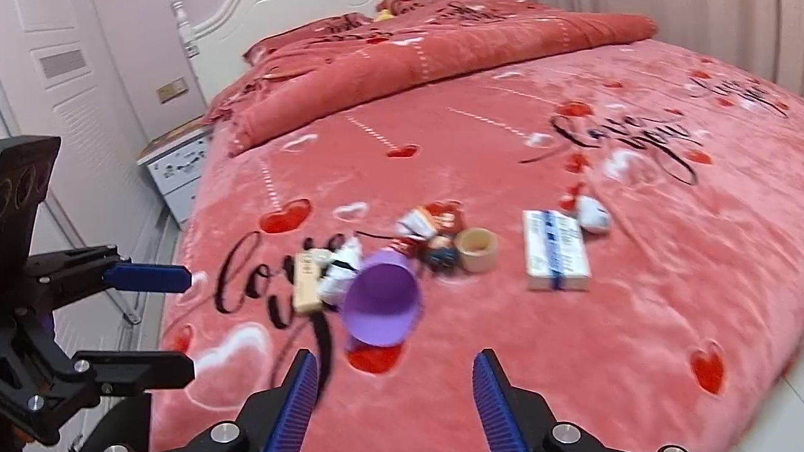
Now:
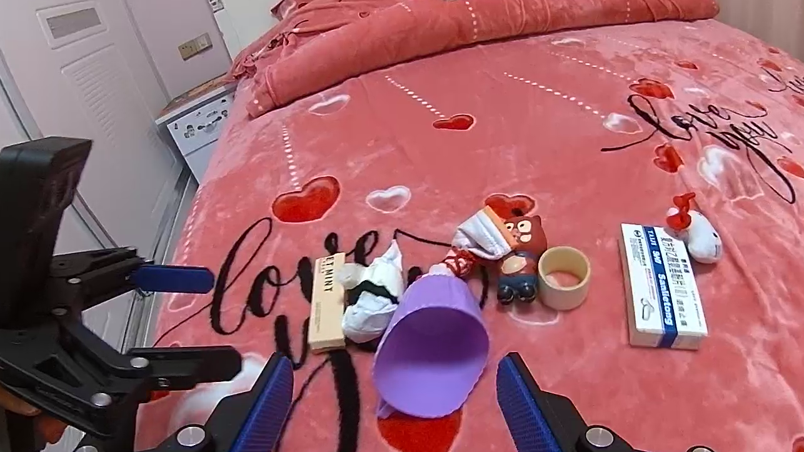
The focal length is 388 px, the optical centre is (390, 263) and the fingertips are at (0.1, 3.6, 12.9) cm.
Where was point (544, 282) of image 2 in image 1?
[460, 252]
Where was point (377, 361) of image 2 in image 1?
[344, 314]
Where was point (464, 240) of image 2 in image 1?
[403, 230]
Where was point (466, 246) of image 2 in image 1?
[405, 234]
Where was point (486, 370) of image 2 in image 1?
[421, 315]
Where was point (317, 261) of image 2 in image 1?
[297, 255]
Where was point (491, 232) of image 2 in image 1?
[422, 222]
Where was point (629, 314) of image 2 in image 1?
[526, 268]
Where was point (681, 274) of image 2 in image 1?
[571, 239]
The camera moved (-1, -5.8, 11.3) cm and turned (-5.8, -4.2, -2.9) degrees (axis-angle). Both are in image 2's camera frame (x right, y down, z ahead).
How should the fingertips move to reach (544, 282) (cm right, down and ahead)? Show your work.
In image 1: (460, 252)
Lens distortion: small
Without the rotation = (460, 252) rotated by (5.8, 4.2, 2.9) degrees = (492, 216)
Shift in y = 216 - 282 = -66 px
Pixels from centre = 216 - 263 = -47 px
Depth = (focal length × move down - pixels from centre × move ahead) / shift = (388 × (-5.8) - (-47) × 11.3) / (-66) = (-2250.4 - (-531.1)) / (-66) = -1719.3 / (-66) = 26.1 cm
Right of the camera ≈ 11.0 cm
Down from the camera ≈ 1.3 cm
From the fingertips = (right, down, depth) - fingertips = (11.0, 1.3, 26.1) - (0.1, 3.6, 12.9) = (10.9, -2.3, 13.2) cm
Between the fingers? no
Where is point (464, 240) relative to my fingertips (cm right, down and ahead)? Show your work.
In image 1: (403, 230)
Lens distortion: small
Without the rotation = (403, 230) rotated by (5.8, 4.2, 2.9) degrees = (435, 191)
Shift in y = 191 - 240 = -49 px
Pixels from centre = 191 - 263 = -72 px
Depth = (focal length × move down - pixels from centre × move ahead) / shift = (388 × (-5.8) - (-72) × 11.3) / (-49) = (-2250.4 - (-813.6)) / (-49) = -1436.8 / (-49) = 29.3 cm
Right of the camera = (x - centre x) × depth / focal length = (464 - 390) × 29.3 / 388 = 5.6 cm
Down from the camera = (y - centre y) × depth / focal length = (240 - 263) × 29.3 / 388 = -1.7 cm
From the fingertips = (right, down, depth) - fingertips = (5.6, -1.7, 29.3) - (0.1, 3.6, 12.9) = (5.5, -5.3, 16.4) cm
Between the fingers? no
